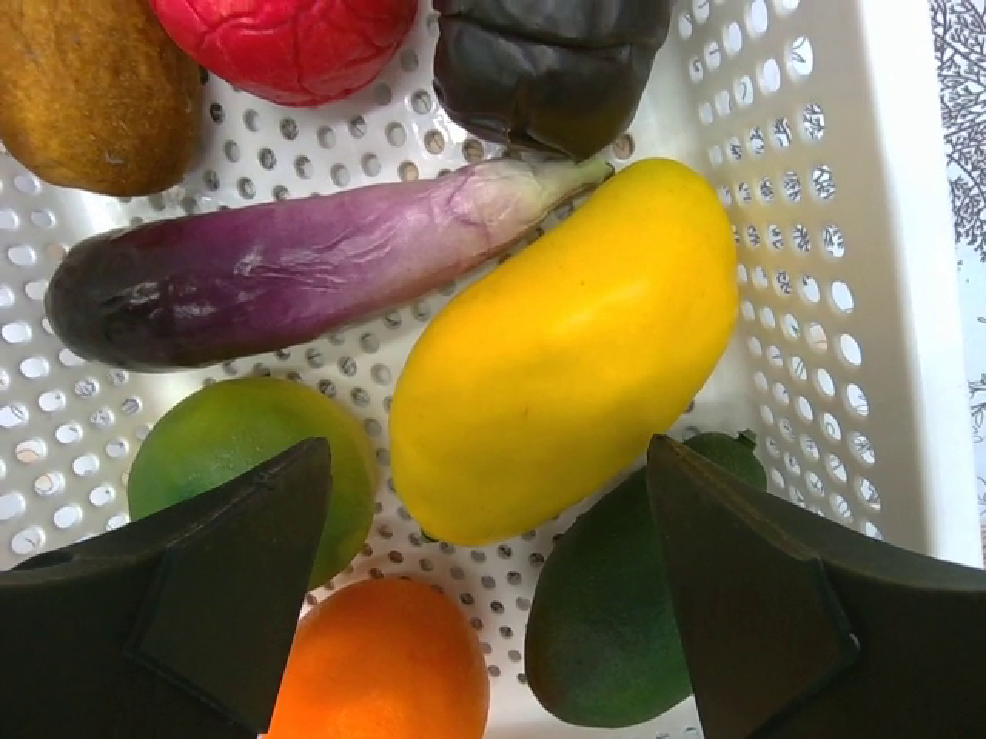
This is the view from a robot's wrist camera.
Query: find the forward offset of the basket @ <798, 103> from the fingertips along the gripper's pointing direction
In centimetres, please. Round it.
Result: roughly 3 cm
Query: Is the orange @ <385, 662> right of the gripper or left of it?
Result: left
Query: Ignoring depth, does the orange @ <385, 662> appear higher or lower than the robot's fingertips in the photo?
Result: lower
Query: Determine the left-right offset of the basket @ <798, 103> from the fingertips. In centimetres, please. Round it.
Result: right by 6 cm
